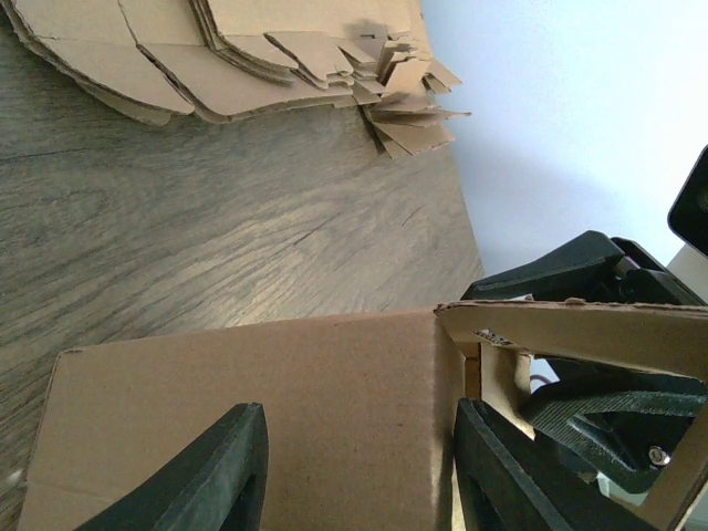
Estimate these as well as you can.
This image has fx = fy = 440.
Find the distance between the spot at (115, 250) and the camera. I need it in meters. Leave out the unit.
0.218

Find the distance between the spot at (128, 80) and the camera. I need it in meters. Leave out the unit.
0.210

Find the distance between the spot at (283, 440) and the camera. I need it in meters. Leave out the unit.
0.101

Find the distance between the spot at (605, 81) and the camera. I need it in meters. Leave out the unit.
0.593

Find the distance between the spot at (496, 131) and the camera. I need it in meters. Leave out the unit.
0.681

